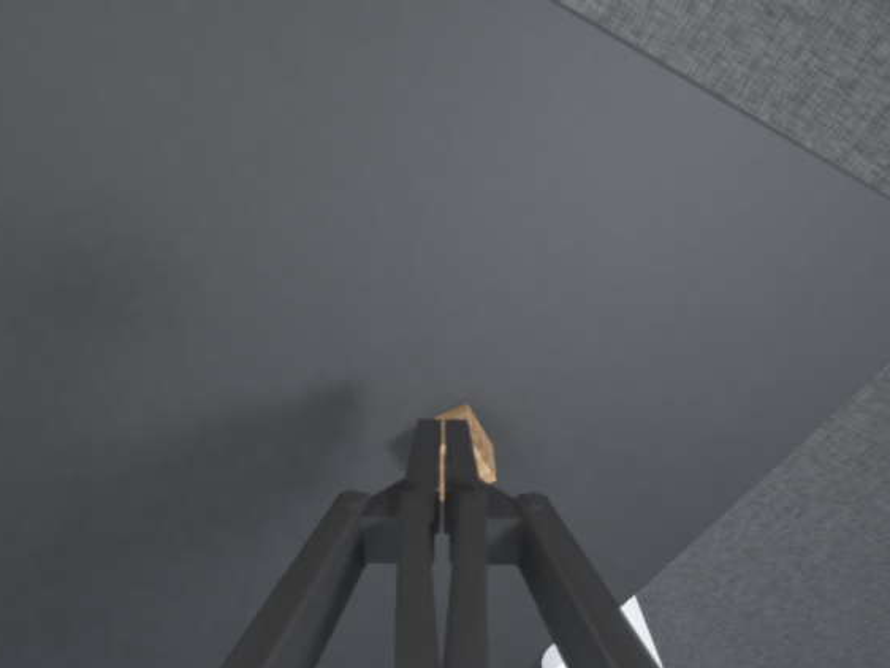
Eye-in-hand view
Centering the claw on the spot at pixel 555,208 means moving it 47 millimetres right and 60 millimetres up.
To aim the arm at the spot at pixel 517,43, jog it 26 millimetres right and 117 millimetres up.
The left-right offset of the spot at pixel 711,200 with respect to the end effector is 112 millimetres right.
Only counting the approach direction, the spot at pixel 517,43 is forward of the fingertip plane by 86 millimetres.
